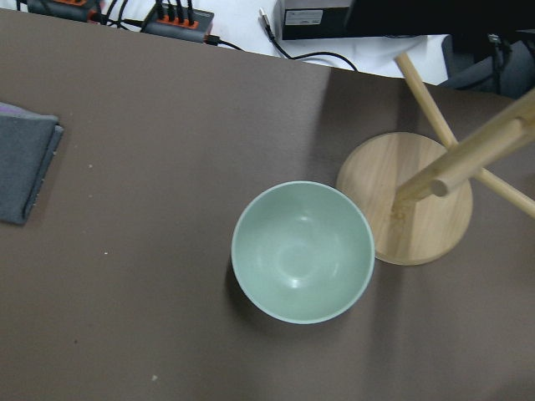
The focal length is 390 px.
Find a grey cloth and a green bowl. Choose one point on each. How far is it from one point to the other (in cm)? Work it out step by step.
Grey cloth: pixel (30, 135), depth ≈ 43.2 cm
Green bowl: pixel (303, 251), depth ≈ 40.5 cm
Offset across the image ≈ 32.8 cm
Depth offset = 43.2 - 40.5 = 2.7 cm
Straight-line distance = sqrt(offset across the image^2 + depth offset^2) = sqrt(32.8^2 + 2.7^2) = 32.9 cm
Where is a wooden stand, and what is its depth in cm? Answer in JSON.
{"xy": [393, 175], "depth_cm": 42.6}
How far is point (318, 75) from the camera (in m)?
0.47
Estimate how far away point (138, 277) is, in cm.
40.8
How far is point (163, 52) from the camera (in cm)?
47.0
